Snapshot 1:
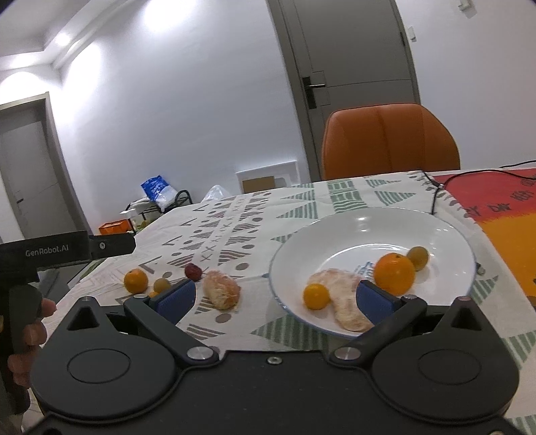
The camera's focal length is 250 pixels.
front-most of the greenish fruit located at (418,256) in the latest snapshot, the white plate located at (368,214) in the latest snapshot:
the greenish fruit
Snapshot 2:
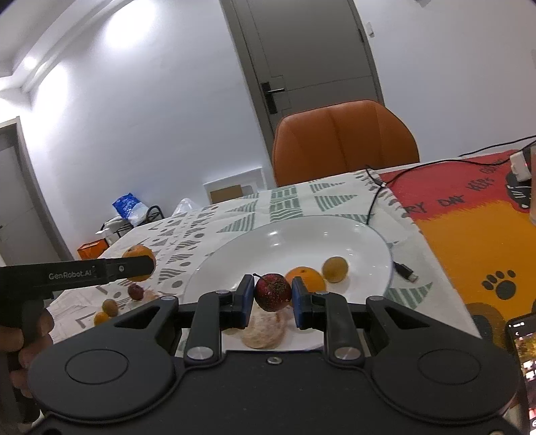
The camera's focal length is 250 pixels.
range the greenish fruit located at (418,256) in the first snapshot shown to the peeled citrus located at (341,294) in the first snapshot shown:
9.0 cm
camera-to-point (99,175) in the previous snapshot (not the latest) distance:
212.8 cm
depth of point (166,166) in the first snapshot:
195.4 cm
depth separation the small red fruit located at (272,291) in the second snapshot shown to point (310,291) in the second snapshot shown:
8.5 cm
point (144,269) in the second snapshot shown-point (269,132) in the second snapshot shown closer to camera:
point (144,269) in the second snapshot shown
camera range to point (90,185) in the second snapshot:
192.7 cm
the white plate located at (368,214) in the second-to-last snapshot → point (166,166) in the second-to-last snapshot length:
196.7 cm
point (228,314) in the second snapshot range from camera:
9.0 cm
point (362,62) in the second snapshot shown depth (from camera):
137.5 cm
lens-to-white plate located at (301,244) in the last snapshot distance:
29.9 cm
